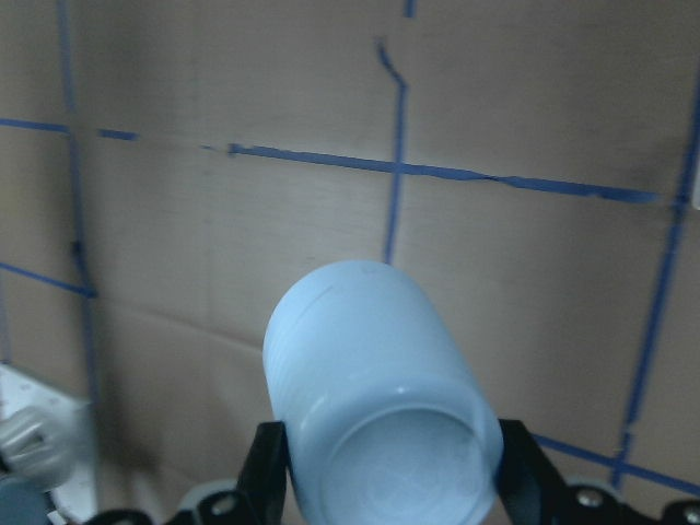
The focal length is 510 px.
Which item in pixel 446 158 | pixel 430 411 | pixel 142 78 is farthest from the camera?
pixel 142 78

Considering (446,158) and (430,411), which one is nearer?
(430,411)

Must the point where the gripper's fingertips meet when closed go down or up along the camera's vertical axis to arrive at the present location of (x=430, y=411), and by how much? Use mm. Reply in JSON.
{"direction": "up", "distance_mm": 23}

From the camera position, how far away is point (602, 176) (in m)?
0.412

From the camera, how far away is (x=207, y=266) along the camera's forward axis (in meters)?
0.634

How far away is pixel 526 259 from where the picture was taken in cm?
45.3

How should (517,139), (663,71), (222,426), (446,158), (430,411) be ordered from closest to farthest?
(430,411)
(663,71)
(517,139)
(446,158)
(222,426)

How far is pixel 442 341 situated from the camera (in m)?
0.143

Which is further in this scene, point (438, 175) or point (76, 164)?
point (76, 164)

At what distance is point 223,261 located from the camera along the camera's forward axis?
0.620 meters

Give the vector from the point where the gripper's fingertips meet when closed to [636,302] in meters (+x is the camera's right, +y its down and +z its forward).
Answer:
(0.221, -0.024, 0.259)

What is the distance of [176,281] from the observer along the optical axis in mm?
666

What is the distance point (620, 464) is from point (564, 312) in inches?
5.78

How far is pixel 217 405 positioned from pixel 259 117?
1.253 ft

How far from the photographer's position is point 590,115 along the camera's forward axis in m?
0.407

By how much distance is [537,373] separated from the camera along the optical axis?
0.469m

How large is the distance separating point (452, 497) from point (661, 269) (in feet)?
1.173

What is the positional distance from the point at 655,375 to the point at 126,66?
668mm

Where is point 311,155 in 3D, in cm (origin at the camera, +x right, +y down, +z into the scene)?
(-4.8, -10.9, 53.3)

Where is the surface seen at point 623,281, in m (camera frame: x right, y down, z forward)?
(0.223, 0.019, 0.420)

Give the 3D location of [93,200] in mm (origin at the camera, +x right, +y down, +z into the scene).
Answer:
(-369, -82, 709)

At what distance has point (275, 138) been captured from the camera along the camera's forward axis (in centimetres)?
54.9

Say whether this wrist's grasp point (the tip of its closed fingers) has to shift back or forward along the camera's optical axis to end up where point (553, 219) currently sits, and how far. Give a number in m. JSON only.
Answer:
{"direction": "forward", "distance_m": 0.276}

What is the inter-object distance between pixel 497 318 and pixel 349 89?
264mm

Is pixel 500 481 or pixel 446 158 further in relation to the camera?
pixel 446 158

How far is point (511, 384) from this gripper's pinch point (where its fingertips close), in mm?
356

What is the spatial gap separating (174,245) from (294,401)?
0.566 m
